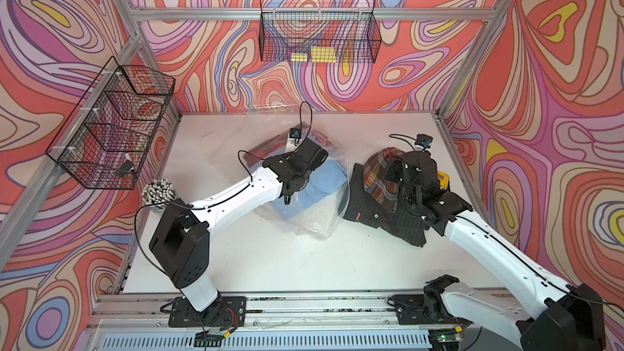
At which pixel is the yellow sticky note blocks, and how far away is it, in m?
(319, 55), 0.847 m
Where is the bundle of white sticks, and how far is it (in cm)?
(156, 191), 77.4 cm
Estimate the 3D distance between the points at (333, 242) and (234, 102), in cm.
71.8
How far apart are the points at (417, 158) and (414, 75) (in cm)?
65.2
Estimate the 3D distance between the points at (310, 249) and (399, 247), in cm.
27.9
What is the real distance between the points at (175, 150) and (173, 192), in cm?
37.8
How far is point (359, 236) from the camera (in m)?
0.89
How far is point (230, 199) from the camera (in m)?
0.50
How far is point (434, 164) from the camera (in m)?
0.59
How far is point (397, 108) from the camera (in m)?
1.27
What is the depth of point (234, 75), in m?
1.13
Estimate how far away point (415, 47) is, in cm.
104.3
